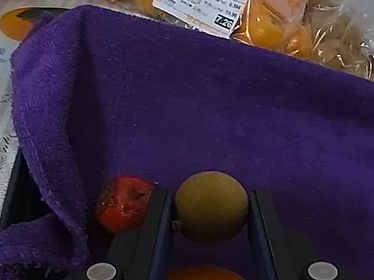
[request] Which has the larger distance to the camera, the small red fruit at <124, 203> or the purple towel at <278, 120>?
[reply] The purple towel.
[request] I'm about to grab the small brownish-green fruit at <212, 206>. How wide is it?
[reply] 2.2cm.
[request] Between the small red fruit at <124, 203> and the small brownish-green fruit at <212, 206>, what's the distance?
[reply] 3.6cm.
